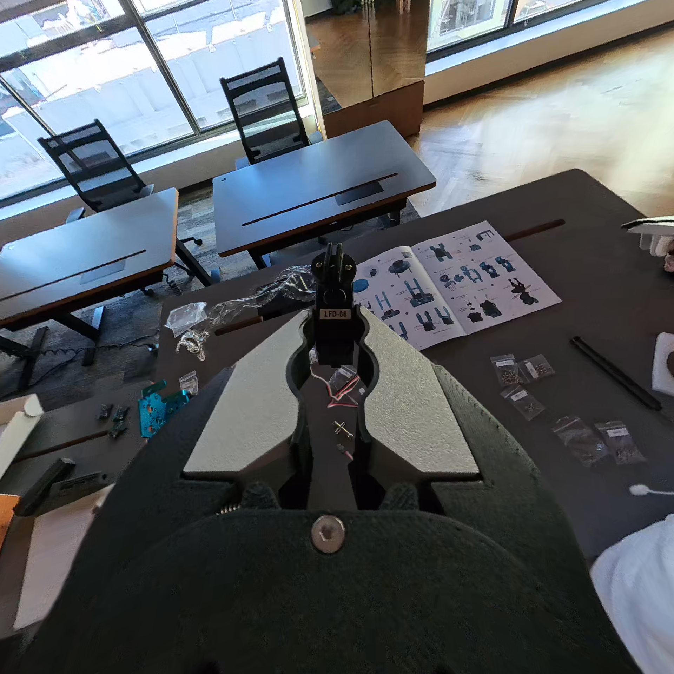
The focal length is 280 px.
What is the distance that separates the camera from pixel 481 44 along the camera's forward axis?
292.3 cm

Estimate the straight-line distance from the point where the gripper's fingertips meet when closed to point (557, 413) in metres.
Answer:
0.531

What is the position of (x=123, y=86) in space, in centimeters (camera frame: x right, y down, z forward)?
(-191.1, -224.2, 253.4)

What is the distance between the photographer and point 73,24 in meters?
2.179

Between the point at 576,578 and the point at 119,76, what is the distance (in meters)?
3.877

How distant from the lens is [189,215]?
2893mm

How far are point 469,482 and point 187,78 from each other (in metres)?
3.750

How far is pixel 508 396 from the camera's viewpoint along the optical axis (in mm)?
517

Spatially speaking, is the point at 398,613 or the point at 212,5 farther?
the point at 212,5

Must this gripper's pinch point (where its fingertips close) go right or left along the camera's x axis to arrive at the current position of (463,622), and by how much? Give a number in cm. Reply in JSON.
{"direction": "right", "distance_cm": 1.9}

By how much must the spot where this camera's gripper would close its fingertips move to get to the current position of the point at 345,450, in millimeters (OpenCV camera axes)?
(16, 224, 368)

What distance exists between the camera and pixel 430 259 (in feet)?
2.315

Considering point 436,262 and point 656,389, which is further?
point 436,262

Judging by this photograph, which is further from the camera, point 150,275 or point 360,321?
point 150,275

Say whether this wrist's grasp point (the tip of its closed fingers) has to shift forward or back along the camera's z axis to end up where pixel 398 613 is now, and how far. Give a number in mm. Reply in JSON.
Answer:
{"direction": "back", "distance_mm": 111}

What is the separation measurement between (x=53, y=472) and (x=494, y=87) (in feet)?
15.176

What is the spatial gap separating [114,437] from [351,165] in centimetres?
175.6

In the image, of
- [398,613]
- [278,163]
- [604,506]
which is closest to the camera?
[398,613]

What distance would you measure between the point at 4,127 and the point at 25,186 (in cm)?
57.7

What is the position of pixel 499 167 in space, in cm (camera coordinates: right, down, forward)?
(138.7, -145.3, 242.1)

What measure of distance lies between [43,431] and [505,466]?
1.574m

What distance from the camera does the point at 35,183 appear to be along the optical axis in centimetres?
294.3

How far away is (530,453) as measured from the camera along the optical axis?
46.9 cm

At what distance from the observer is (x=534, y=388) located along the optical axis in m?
0.516

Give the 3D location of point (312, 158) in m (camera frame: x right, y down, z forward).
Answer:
(-0.156, -1.125, 1.785)

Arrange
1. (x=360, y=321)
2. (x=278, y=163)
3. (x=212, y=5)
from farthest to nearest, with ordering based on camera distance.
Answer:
(x=212, y=5), (x=278, y=163), (x=360, y=321)

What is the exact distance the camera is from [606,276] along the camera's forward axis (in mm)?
602
